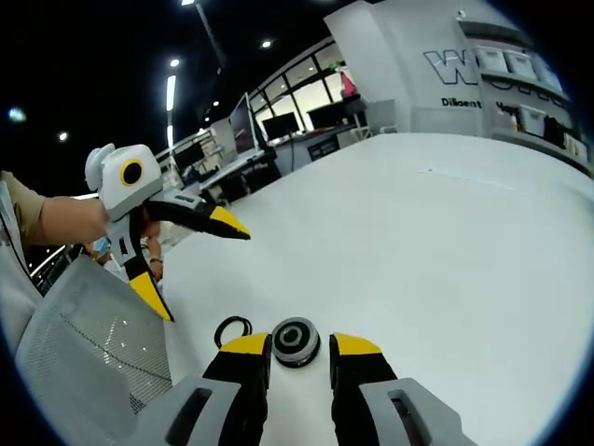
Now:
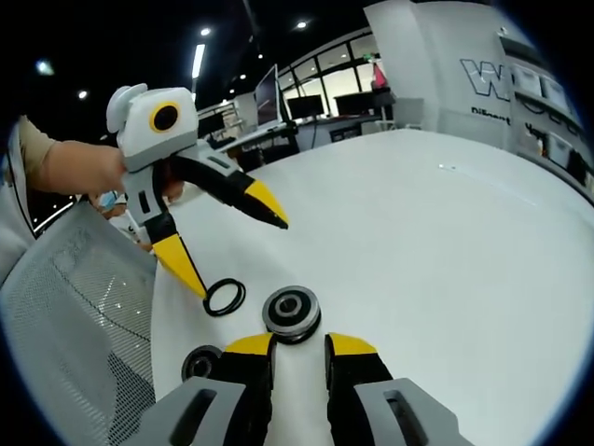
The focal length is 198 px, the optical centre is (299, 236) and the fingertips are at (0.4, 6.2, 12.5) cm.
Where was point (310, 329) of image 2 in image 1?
[311, 353]
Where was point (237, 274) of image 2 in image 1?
[241, 311]
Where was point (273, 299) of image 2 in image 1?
[277, 331]
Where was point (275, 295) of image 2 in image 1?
[279, 327]
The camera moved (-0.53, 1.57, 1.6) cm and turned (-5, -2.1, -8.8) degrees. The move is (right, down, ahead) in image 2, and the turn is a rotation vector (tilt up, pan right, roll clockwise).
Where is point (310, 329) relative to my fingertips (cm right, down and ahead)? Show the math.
Match in image 1: (311, 353)
Lens distortion: too large to triangulate
Depth by eye ≈ 12.5 cm
Right of the camera ≈ 0.7 cm
Down from the camera ≈ 6.4 cm
From the fingertips = (right, down, depth) - fingertips = (0.7, 6.4, 12.5) - (0.4, 6.2, 12.5) = (0.3, 0.2, 0.0) cm
Would closing now pinch that exact spot? yes
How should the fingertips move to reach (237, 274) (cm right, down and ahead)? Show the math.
Match in image 1: (241, 311)
Lens distortion: small
Corrected for the turn = (241, 311) rotated by (5, 2.1, 8.8) degrees = (241, 282)
Disparity in y = 282 - 274 = 8 px, too small to triangulate
Depth by eye ≈ 20.4 cm
Right of the camera ≈ -6.8 cm
Down from the camera ≈ 4.2 cm
From the fingertips = (right, down, depth) - fingertips = (-6.8, 4.2, 20.4) - (0.4, 6.2, 12.5) = (-7.2, -2.0, 7.9) cm
Would closing now pinch that exact spot? no
